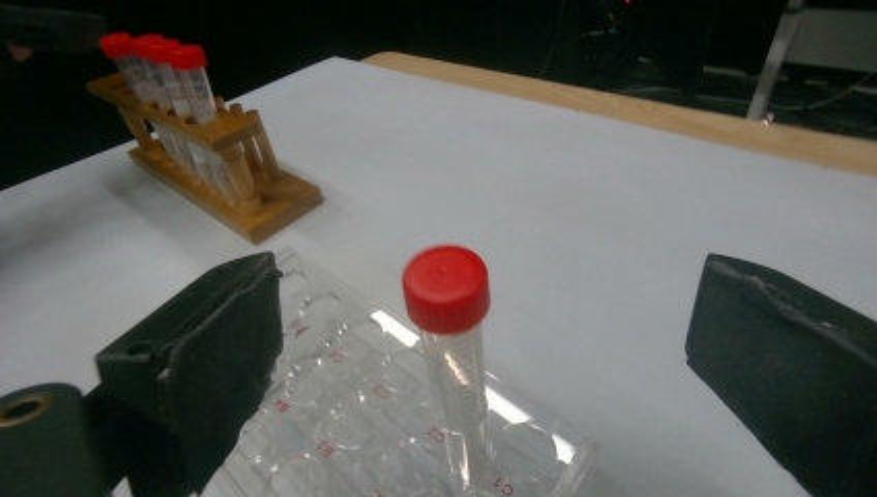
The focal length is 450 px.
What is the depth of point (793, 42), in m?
1.332
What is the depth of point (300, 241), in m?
0.333
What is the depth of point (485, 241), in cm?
31.0
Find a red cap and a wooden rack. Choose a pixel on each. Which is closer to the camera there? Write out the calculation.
Red cap: pixel (445, 272), depth ~ 10.7 cm
Wooden rack: pixel (276, 197), depth ~ 35.5 cm
Comparison: 10.7 < 35.5
Closer: red cap
